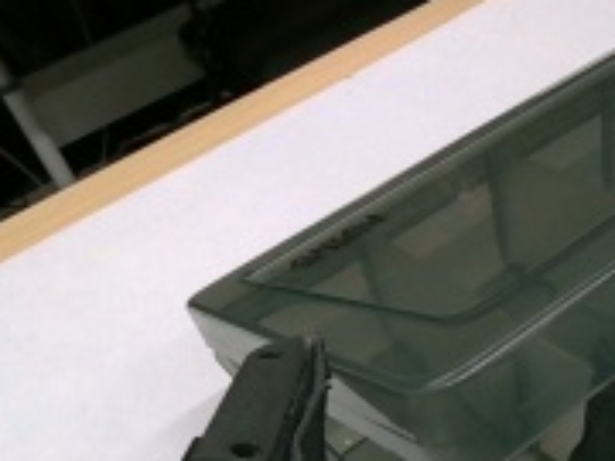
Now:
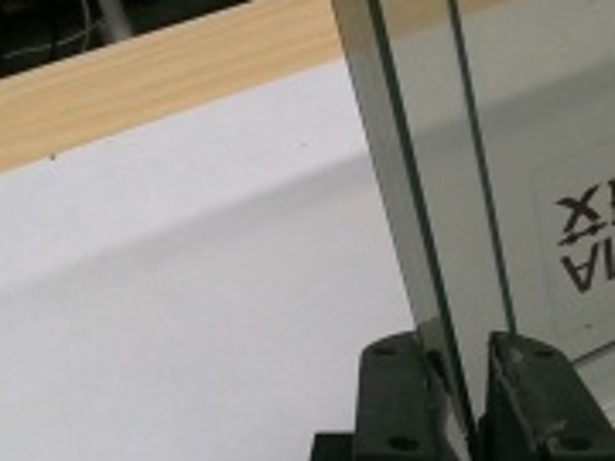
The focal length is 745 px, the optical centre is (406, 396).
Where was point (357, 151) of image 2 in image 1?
[189, 214]
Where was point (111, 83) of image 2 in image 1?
[41, 223]
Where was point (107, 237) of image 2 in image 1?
[31, 298]
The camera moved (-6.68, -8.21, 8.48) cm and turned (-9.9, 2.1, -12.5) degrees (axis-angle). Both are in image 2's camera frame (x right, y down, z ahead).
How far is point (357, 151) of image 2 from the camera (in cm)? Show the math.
In image 1: (189, 214)
Lens distortion: small
With the camera's turn undone = (189, 214) rotated by (9.9, -2.1, 12.5) degrees = (207, 18)
Parallax in x = 207 − 357 = -150 px
Pixels from centre = 207 − 406 = -199 px
Depth = (focal length × move right − pixels from centre × move ahead) / parallax = (745 × (-6.68) − (-199) × 8.48) / (-150) = (-4976.6 − (-1687.52)) / (-150) = -3289.08 / (-150) = 21.9 cm
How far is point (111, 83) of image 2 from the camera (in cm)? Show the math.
In image 1: (41, 223)
Lens distortion: small
With the camera's turn undone = (41, 223) rotated by (9.9, -2.1, 12.5) degrees = (45, -11)
Parallax in y = -11 − 83 = -94 px
Pixels from centre = -11 − 396 = -407 px
Depth = (focal length × move down − pixels from centre × move ahead) / parallax = (745 × (-8.21) − (-407) × 8.48) / (-94) = (-6116.45 − (-3451.36)) / (-94) = -2665.09 / (-94) = 28.4 cm
